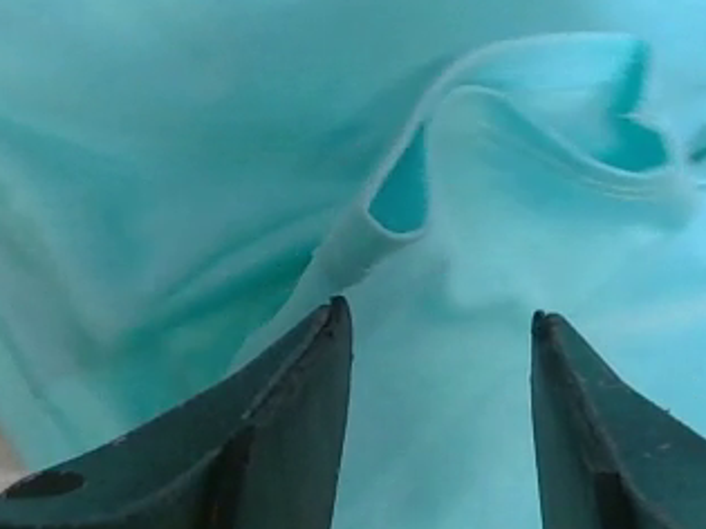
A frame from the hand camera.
Input: what is distance of the spot at pixel (521, 344) to the camera
[A] 27 cm
[B] 101 cm
[C] 198 cm
[D] 52 cm
Output: A
Input: What is the depth value of the spot at pixel (644, 200)?
[A] 50 cm
[B] 96 cm
[C] 26 cm
Output: C
Input: How far does the spot at pixel (254, 86) lie from the point of view of this shot?
[A] 24 cm
[B] 35 cm
Output: A
Input: Quick one: depth of the spot at pixel (440, 209)?
[A] 25 cm
[B] 39 cm
Output: A
Input: What is the distance between the camera and the spot at pixel (135, 319)?
[A] 24 cm
[B] 16 cm
Output: A
Input: Checking: how far is the spot at pixel (545, 1) from my camera right now?
[A] 52 cm
[B] 13 cm
[C] 102 cm
[D] 26 cm
Output: D
Input: Where along the depth axis is the spot at pixel (391, 75), counting from the camera?
[A] 7 cm
[B] 25 cm
[C] 13 cm
Output: B
Input: distance from the spot at pixel (135, 319) to the spot at pixel (545, 1)?
[A] 15 cm
[B] 21 cm
[C] 11 cm
Output: A
